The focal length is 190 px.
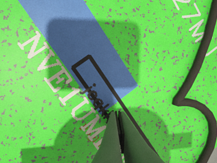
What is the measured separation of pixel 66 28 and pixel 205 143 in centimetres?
13.0

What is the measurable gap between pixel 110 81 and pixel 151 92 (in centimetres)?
3.0

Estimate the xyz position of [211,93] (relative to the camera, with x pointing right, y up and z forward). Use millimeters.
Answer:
(77, -9, 143)

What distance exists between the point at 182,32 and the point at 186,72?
0.093ft

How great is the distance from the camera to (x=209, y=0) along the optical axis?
0.445ft

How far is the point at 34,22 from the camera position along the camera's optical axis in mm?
106

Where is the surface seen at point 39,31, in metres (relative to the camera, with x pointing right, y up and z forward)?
(-0.040, 0.029, 0.107)

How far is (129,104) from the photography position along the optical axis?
0.126m

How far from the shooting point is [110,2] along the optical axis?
11.7 centimetres

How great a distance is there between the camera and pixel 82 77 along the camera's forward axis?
11.6 centimetres

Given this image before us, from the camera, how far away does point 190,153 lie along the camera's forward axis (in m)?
0.143

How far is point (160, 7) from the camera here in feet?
0.413

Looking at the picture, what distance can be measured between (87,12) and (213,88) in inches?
4.17

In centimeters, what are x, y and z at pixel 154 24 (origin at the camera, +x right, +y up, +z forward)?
(3.1, 3.8, 12.6)

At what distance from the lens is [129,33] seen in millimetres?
122

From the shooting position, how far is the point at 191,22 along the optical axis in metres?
0.133

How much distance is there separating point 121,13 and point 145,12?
0.017m
